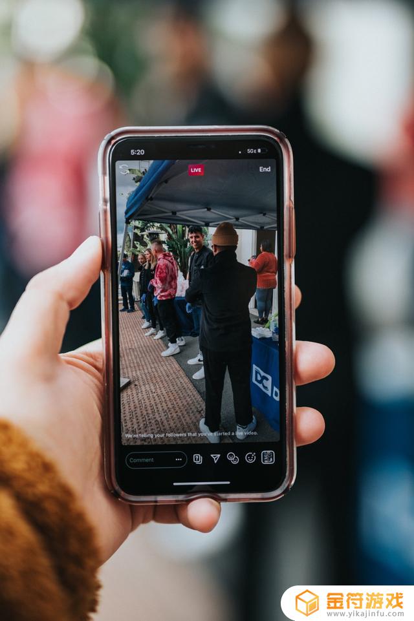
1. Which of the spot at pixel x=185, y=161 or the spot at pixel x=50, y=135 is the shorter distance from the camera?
The spot at pixel x=185, y=161.
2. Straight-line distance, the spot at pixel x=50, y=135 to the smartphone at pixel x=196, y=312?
Somewhere around 17.2 cm.
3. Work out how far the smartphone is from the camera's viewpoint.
The smartphone sits about 22.1 cm away.
